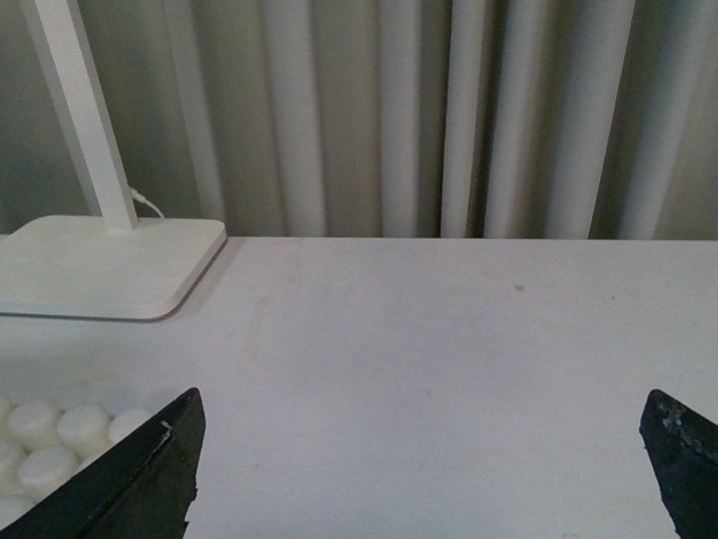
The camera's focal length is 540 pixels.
The point at column 231, row 292 — depth in metres? No need to be exact. Answer in JSON. -> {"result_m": 0.46}
What is the direct line distance between the point at column 386, row 40 and the point at column 231, row 292 in metres? No need to be exact. Answer in JSON. -> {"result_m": 0.26}
Tell me if the point at column 156, row 341 is nearer to the camera than 0.7 metres. Answer in JSON. -> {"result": true}
Who's farther from the camera here, the point at column 386, row 40 or the point at column 525, row 504? Answer in JSON. -> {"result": "point at column 386, row 40"}
Which is nearest the camera out of the point at column 465, row 301 and the point at column 686, row 177? Answer in JSON. -> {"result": "point at column 465, row 301"}
